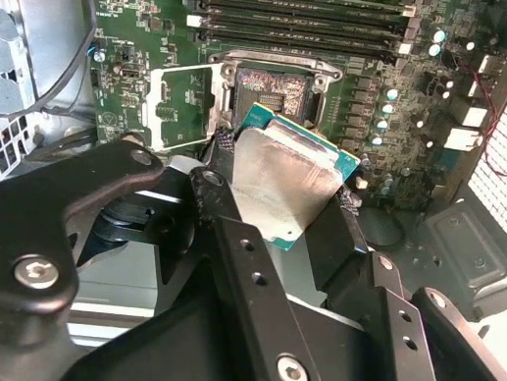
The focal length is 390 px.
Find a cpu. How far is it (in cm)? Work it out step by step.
Position in the image: (284, 182)
Opposite edges: (233, 152), (324, 206)
Size in the image = √((324 - 233)² + (206 - 152)²) = 106 px
True size ≈ 4.0 cm
Distance from the camera = focal length × true size / size in the image = 390 × 4.0 / 106 = 14.7 cm
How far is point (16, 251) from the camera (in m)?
0.06
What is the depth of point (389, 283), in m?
0.11
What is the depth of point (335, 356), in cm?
7.6
